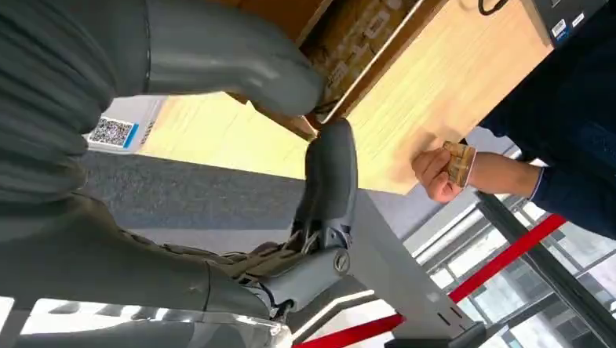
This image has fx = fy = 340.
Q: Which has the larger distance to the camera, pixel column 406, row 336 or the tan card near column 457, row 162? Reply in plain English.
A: As for pixel column 406, row 336 and the tan card near column 457, row 162, the farther away is pixel column 406, row 336.
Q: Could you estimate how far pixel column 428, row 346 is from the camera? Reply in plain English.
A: From where the picture was taken, pixel column 428, row 346 is about 38.7 inches away.
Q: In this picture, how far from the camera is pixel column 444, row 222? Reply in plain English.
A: The depth of pixel column 444, row 222 is 129.5 inches.
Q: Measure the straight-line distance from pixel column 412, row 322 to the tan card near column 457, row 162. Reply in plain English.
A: The 3D distance between pixel column 412, row 322 and the tan card near column 457, row 162 comes to 31.0 inches.
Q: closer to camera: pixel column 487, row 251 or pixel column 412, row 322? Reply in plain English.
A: Of pixel column 487, row 251 and pixel column 412, row 322, the one in front from the camera's view is pixel column 412, row 322.
